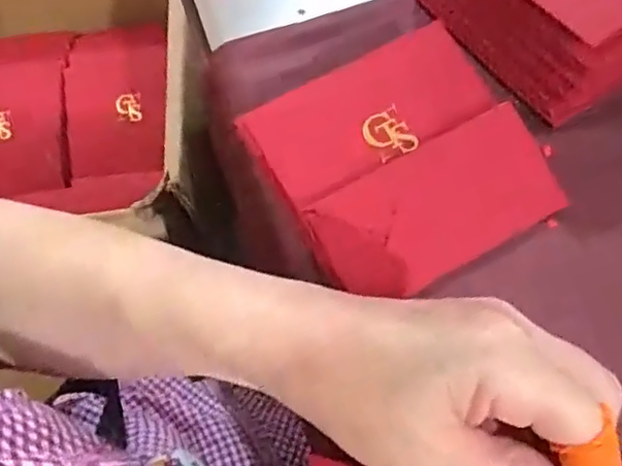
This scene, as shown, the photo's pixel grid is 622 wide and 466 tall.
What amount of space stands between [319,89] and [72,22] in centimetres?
55.1

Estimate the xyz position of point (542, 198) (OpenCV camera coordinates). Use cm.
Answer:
(13.4, -2.0, 38.1)

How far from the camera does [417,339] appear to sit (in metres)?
0.207

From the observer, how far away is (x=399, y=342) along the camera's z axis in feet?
0.683

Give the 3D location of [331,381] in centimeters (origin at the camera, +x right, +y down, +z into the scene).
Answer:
(0.7, 4.8, 21.3)

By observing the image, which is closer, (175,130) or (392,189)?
(392,189)

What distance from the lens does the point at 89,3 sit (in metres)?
0.805

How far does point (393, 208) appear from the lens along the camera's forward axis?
0.372 m

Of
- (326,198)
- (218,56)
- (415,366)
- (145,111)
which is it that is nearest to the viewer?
(415,366)

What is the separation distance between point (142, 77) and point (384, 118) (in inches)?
17.86

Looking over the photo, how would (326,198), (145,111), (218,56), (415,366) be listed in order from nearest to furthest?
(415,366) → (326,198) → (218,56) → (145,111)

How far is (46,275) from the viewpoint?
0.290m

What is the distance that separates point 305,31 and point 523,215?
199 mm

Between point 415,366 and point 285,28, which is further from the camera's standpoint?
point 285,28

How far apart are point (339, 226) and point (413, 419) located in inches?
7.01

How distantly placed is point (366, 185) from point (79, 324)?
17.3 cm

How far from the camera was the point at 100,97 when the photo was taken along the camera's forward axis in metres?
0.768

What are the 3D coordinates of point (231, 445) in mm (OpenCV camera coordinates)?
(-61, 163, 504)

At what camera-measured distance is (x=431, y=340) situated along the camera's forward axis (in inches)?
8.12

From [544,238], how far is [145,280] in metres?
0.228

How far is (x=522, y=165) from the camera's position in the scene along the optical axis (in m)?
0.381

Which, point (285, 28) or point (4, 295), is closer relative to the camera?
point (4, 295)

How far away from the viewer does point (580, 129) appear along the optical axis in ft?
1.343
